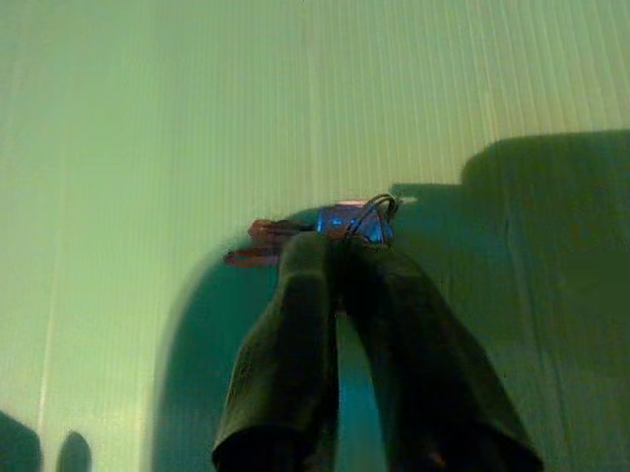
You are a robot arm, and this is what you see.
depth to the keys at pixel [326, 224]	11.8 centimetres
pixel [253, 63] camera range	14.4 centimetres
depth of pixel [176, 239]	14.2 centimetres
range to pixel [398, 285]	7.9 centimetres
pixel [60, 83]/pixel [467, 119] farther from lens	pixel [60, 83]
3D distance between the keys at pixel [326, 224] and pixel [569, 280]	6.3 centimetres
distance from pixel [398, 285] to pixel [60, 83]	20.0 centimetres
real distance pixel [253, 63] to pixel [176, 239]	7.0 centimetres
